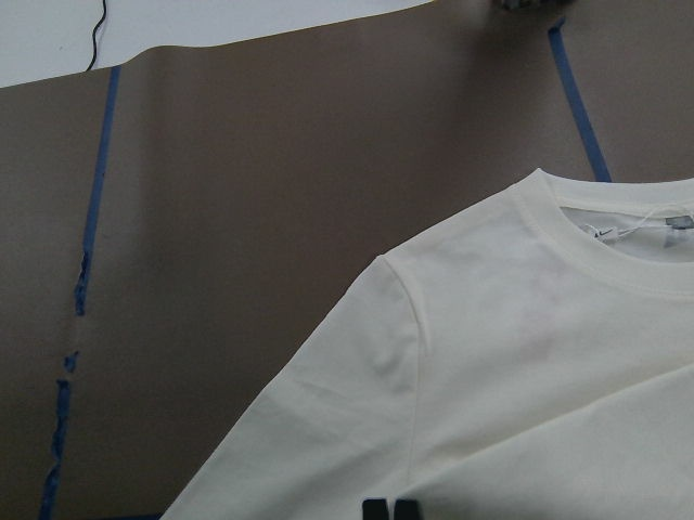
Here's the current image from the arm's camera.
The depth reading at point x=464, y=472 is 222 millimeters.
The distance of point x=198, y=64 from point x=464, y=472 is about 421 millimeters.
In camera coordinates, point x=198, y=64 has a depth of 473 millimeters.
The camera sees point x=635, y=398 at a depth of 251 millimeters.
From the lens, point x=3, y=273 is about 406 millimeters away.
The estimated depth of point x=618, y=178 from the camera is 359 millimeters.
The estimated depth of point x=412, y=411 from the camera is 311 millimeters.
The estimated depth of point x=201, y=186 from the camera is 412 millimeters.
